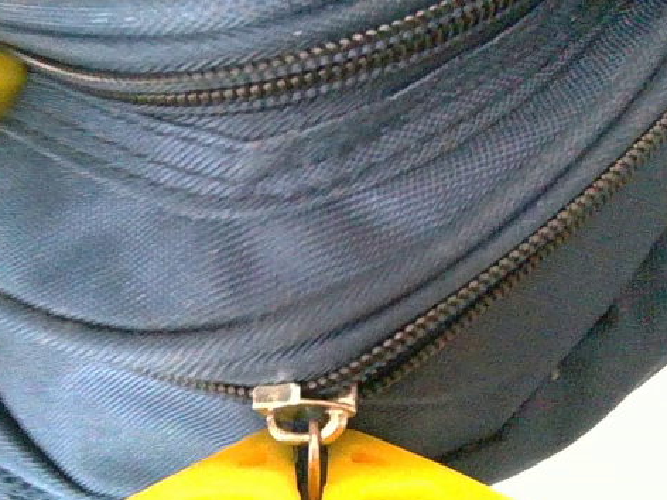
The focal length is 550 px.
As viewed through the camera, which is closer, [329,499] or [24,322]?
[329,499]

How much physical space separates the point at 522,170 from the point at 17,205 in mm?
87

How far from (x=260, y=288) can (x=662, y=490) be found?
159 millimetres

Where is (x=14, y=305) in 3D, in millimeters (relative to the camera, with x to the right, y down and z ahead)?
(-57, 10, 95)

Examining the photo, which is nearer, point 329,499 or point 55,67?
point 329,499

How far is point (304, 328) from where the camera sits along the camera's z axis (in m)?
0.084

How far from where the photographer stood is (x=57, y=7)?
3.23 inches

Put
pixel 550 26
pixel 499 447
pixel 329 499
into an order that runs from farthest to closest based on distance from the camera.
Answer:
1. pixel 499 447
2. pixel 550 26
3. pixel 329 499

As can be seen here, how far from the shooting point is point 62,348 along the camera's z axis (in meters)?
0.091

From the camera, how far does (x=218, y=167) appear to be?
3.35 inches

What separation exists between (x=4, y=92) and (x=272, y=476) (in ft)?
0.269

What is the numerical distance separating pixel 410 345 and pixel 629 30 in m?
0.062

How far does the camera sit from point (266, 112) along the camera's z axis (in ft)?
0.269

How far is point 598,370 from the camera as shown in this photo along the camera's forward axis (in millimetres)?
114

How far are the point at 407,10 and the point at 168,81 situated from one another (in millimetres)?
36

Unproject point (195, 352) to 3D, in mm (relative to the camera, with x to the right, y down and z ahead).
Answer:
(-22, 16, 85)

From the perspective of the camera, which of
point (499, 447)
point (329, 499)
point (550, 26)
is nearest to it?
point (329, 499)

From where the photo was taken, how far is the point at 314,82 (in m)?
0.079

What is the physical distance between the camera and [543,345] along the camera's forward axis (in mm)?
104

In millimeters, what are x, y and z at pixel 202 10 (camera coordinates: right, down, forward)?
(-18, -34, 76)

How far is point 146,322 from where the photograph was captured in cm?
8.7

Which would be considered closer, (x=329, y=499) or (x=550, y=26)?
(x=329, y=499)

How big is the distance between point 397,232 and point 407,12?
3.1 cm
